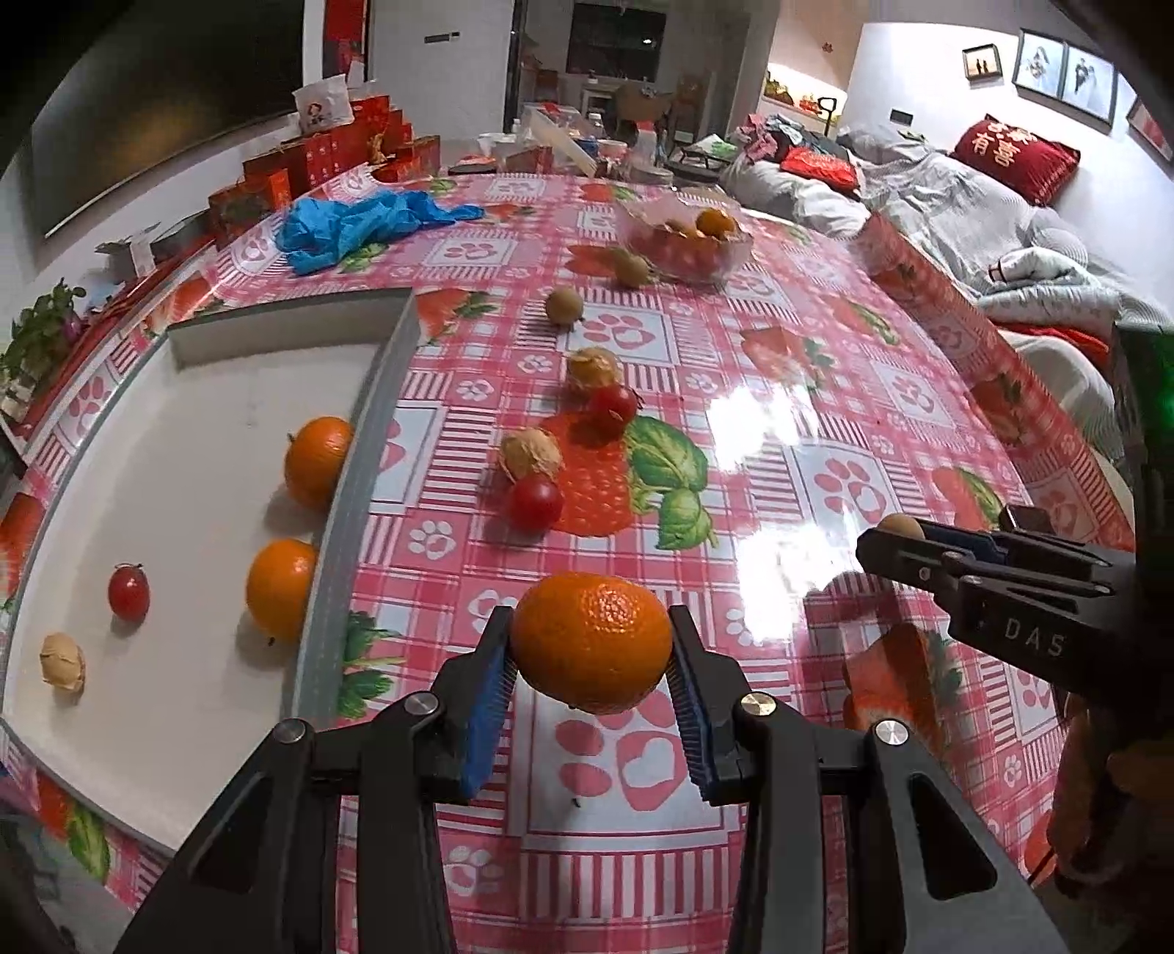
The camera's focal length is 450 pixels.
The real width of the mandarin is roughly 3.8 cm.
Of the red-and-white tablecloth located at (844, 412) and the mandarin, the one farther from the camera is the red-and-white tablecloth.
